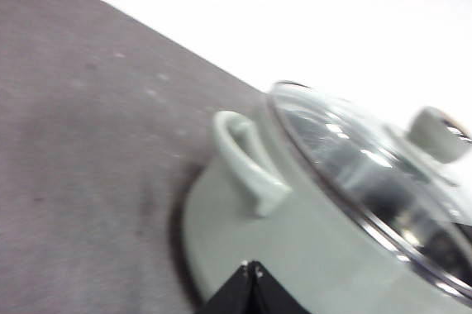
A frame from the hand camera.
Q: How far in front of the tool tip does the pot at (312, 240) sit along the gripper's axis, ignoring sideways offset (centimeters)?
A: 7.0 centimeters
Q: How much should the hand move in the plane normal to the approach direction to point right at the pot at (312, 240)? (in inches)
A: right 1.3 inches and down 0.8 inches
